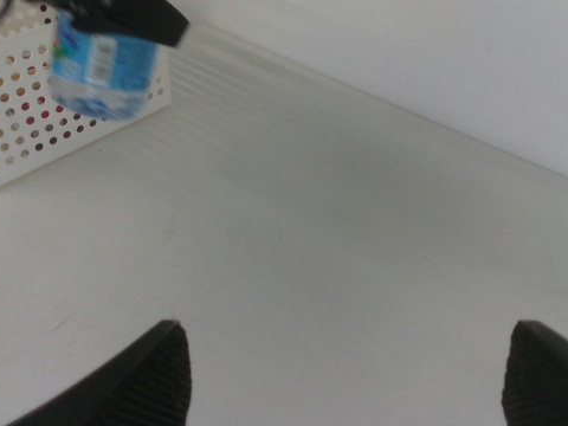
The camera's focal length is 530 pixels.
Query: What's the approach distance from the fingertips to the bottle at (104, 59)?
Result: 25.2 centimetres
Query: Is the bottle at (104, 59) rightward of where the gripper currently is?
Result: No
